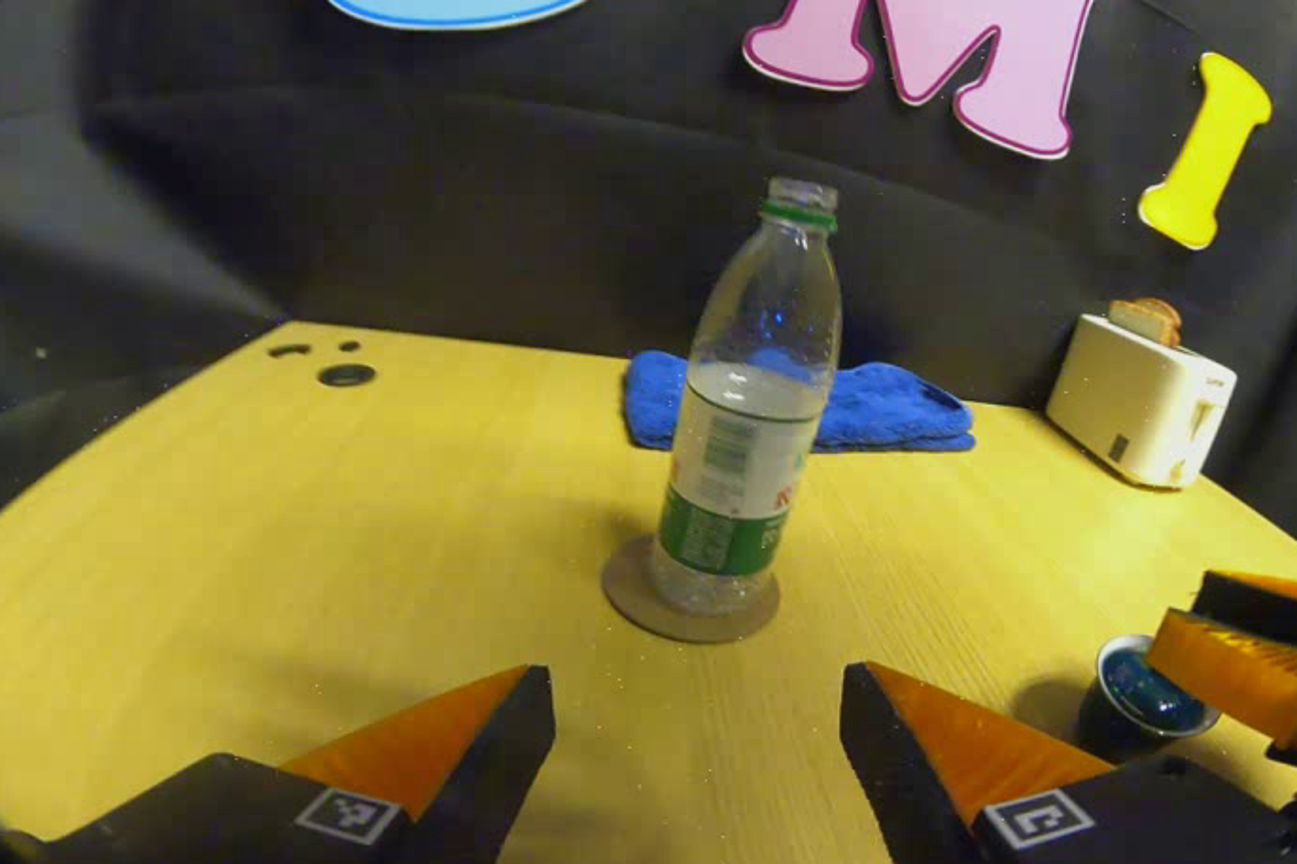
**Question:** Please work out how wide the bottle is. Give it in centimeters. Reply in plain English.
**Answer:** The real-world width of the bottle is close to 5.9 cm.

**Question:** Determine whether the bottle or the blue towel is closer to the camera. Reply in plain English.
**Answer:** Of the bottle and the blue towel, nearest the camera position is the bottle.

